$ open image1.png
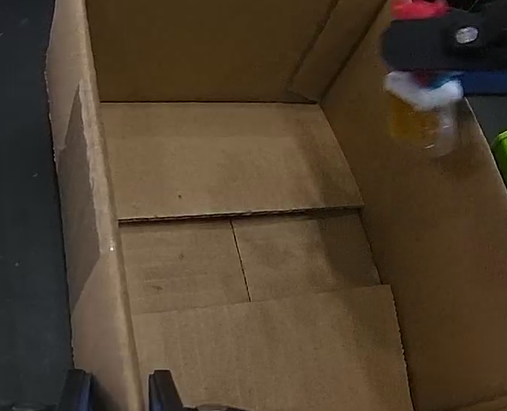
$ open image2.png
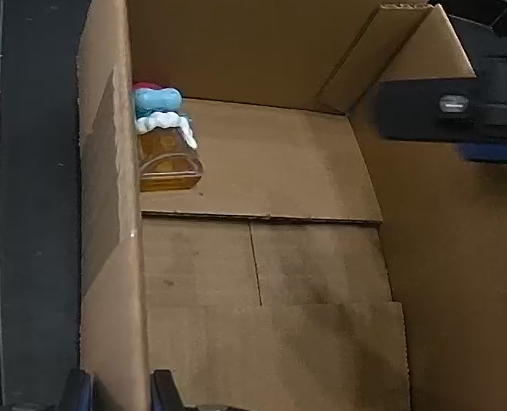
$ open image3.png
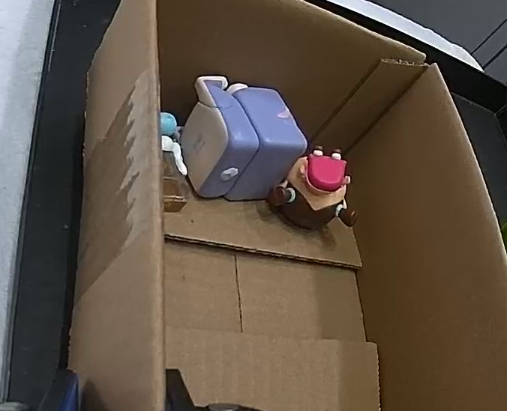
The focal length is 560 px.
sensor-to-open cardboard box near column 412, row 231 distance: 27 centimetres
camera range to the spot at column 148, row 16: 18 centimetres
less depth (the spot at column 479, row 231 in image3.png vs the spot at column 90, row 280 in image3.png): The spot at column 90, row 280 in image3.png
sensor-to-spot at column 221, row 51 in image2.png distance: 25 centimetres
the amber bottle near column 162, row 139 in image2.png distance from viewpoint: 23 centimetres
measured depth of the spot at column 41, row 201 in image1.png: 24 centimetres
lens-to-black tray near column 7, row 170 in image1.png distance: 24 centimetres
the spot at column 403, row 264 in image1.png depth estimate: 26 centimetres
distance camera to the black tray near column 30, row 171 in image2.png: 24 centimetres
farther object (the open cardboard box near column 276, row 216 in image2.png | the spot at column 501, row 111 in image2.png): The open cardboard box near column 276, row 216 in image2.png
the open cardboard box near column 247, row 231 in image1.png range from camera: 26 centimetres
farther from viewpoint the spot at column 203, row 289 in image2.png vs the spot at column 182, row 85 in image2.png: The spot at column 182, row 85 in image2.png
